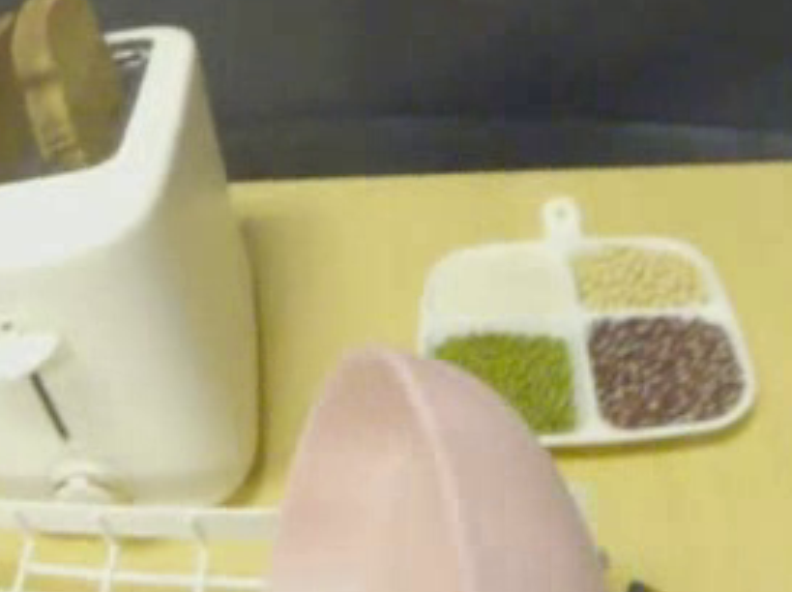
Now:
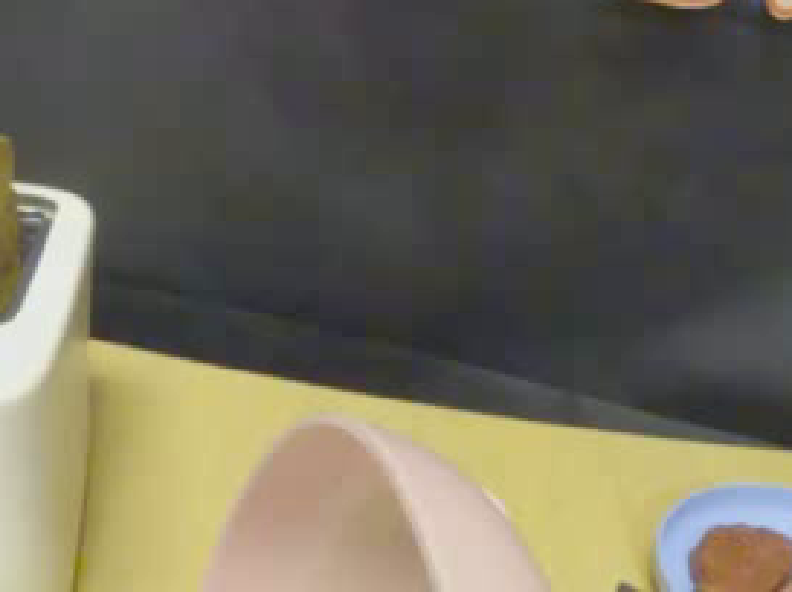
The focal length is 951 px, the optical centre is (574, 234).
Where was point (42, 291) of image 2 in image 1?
[143, 126]
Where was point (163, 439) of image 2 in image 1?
[332, 268]
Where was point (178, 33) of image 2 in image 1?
out of view
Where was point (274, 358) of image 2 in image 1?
[437, 157]
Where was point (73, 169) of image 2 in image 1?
[171, 10]
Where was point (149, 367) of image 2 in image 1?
[302, 196]
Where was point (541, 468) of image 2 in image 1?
[746, 219]
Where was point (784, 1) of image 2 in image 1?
out of view
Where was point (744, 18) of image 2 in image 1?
out of view
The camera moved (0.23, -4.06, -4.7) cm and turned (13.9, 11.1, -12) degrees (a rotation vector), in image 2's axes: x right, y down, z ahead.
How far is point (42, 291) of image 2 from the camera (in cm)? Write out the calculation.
In image 1: (143, 126)
Lens distortion: too large to triangulate
Depth: about 36.6 cm
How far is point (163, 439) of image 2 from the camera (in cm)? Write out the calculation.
In image 1: (332, 268)
Lens distortion: too large to triangulate
Depth: about 53.4 cm
